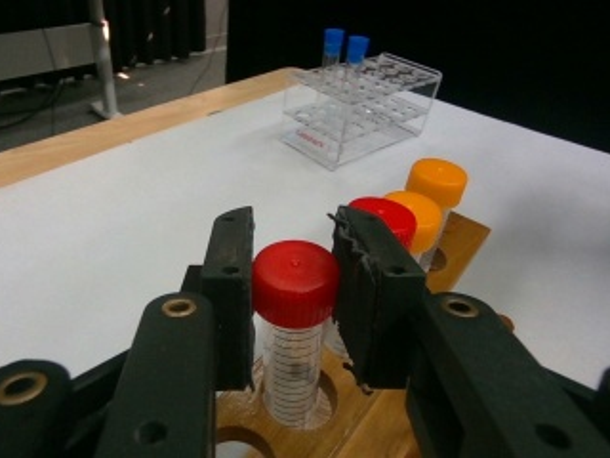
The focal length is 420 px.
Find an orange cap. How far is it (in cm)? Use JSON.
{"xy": [439, 178], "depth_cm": 15.3}
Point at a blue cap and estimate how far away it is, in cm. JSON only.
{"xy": [357, 42], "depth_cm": 35.1}
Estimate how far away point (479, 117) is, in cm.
54.1
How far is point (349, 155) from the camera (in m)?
0.426
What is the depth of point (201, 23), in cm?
252.1
